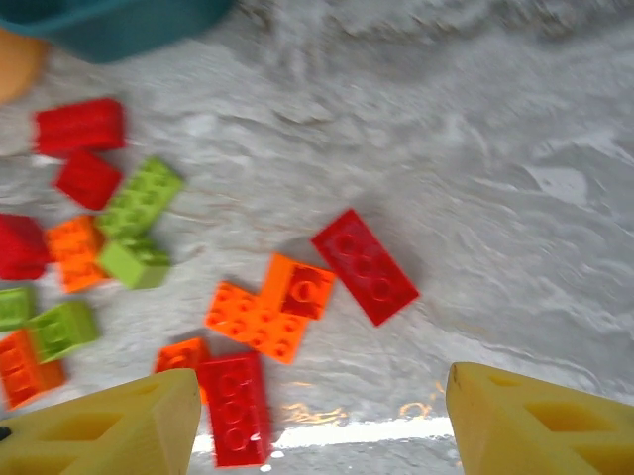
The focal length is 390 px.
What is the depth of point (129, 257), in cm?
24.1
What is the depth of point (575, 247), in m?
0.22
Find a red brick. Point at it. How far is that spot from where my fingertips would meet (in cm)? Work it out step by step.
Where the fingertips would meet: pixel (322, 384), depth ≈ 9.3 cm
Red brick: pixel (364, 265), depth ≈ 22.1 cm
Forward = object depth - fingertip depth = 22.1 - 9.3 = 12.8 cm
Right of the fingertips ≈ 2.5 cm
Down from the fingertips ≈ -2.0 cm
Total distance = √(forward² + right² + down²) = √(12.8² + 2.5² + (-2.0)²) = 13.2 cm
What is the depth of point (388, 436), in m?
0.23
